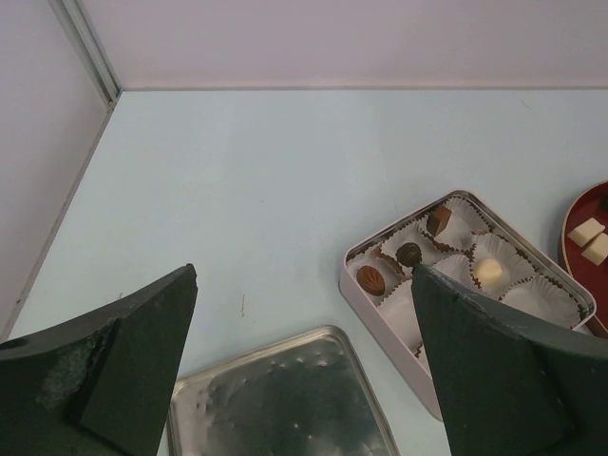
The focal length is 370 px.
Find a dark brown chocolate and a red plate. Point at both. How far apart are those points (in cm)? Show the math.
Dark brown chocolate: pixel (408, 254), depth ~ 41.4 cm
Red plate: pixel (592, 275), depth ~ 41.5 cm
Offset across the image ~ 21.0 cm
Depth offset = 41.5 - 41.4 = 0.1 cm
Straight-line distance = sqrt(offset across the image**2 + depth offset**2) = sqrt(21.0**2 + 0.1**2) = 21.0 cm
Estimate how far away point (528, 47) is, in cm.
57.9
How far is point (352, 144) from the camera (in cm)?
54.2
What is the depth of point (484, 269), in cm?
39.9
